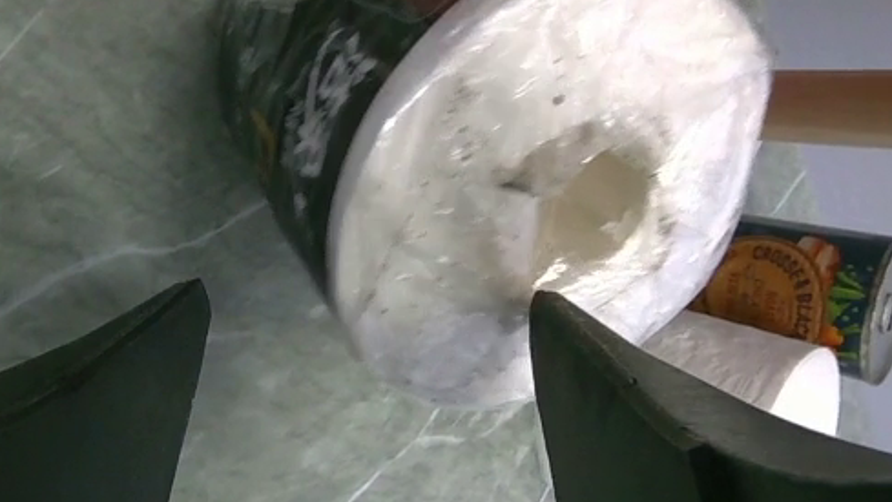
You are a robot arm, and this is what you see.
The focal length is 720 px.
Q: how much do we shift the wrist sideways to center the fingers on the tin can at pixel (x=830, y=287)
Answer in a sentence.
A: For the fingers to line up with the tin can at pixel (x=830, y=287), the hand should shift 0.213 m right.
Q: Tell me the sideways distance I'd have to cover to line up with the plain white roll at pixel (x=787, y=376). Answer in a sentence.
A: Measured left/right from the fingertips, the plain white roll at pixel (x=787, y=376) sits 0.164 m right.
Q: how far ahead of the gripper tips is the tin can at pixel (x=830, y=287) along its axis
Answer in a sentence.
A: To be level with the tin can at pixel (x=830, y=287), the gripper must still advance 0.110 m.
